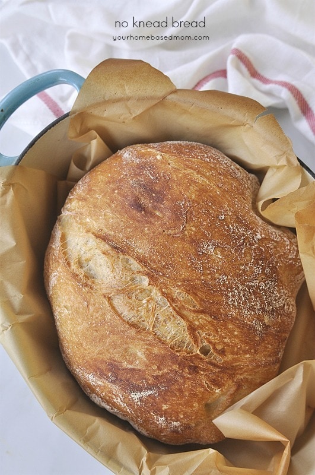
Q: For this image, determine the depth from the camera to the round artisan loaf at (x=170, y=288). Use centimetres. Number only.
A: 52.8
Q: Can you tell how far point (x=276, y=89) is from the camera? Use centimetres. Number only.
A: 61.5
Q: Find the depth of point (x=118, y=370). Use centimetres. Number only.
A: 53.4
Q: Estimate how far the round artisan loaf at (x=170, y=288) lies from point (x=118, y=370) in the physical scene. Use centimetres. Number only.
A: 7.1
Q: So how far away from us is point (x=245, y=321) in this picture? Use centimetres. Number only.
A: 53.1
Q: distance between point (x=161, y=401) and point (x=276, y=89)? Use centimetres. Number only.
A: 27.4
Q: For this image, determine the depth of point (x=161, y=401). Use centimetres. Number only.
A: 53.1
